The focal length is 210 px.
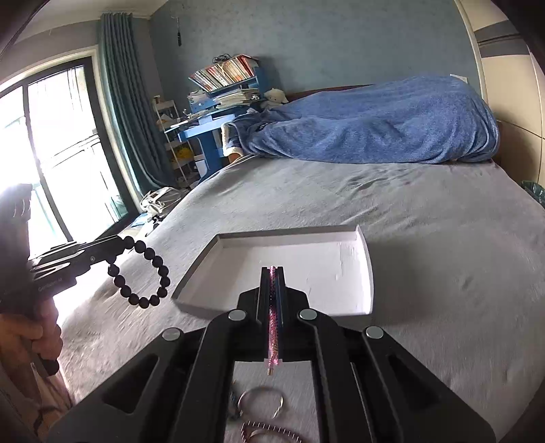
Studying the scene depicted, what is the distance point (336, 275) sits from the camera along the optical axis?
31.3 cm

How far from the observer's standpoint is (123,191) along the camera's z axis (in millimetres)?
1772

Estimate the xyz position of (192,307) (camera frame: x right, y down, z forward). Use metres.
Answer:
(-0.116, 0.125, 0.282)

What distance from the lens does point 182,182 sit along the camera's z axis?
7.023ft

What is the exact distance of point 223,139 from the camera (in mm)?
1037

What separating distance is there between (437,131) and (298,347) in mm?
911

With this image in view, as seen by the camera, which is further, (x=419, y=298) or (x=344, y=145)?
(x=344, y=145)

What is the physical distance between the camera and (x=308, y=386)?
17.8cm

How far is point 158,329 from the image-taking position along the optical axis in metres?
0.285

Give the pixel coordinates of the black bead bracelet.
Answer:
(146, 273)

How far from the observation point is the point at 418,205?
0.416m

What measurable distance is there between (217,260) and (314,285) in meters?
0.210

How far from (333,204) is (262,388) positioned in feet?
1.430

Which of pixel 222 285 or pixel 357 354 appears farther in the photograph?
pixel 222 285

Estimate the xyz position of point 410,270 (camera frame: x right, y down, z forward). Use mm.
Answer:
(226, 74, 275)

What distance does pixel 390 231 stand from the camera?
373 millimetres

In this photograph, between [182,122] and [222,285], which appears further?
[182,122]

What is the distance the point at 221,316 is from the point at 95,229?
7.548ft
